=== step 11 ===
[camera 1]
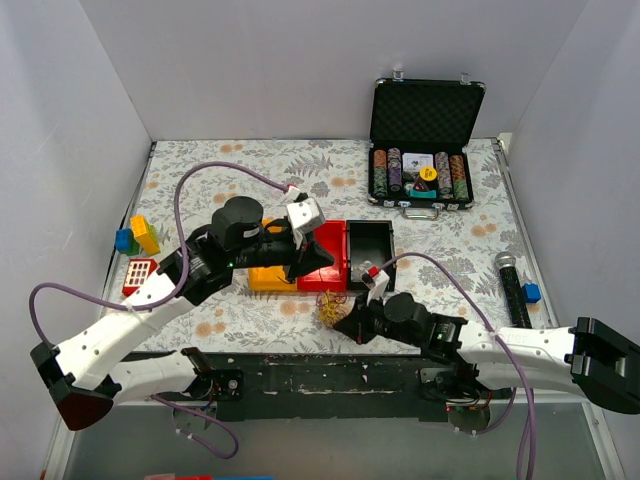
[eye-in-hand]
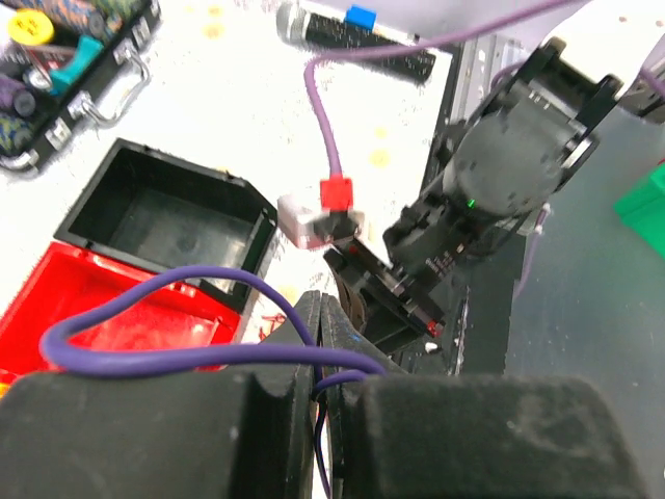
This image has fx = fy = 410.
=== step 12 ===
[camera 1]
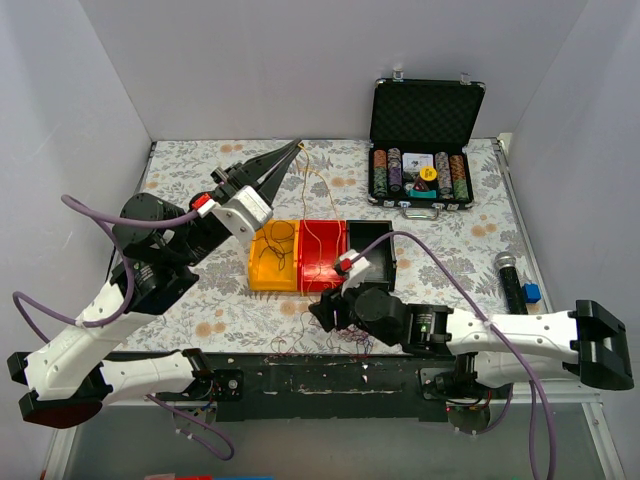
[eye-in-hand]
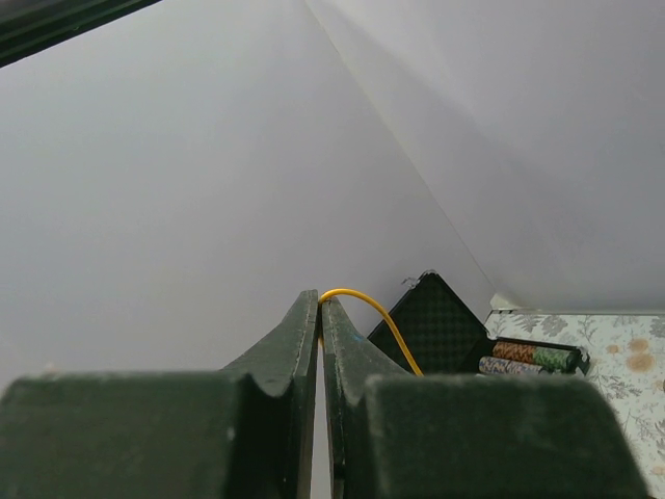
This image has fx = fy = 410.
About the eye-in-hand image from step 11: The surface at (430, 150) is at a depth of 0.555 metres.
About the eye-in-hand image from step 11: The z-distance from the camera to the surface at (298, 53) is 0.586 metres.
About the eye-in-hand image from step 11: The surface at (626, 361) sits 0.478 metres from the camera.
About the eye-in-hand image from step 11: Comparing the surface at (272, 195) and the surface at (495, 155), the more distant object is the surface at (272, 195).
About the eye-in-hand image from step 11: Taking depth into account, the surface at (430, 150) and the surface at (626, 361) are 0.351 metres apart.
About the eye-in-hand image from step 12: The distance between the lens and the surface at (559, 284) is 0.890 metres.
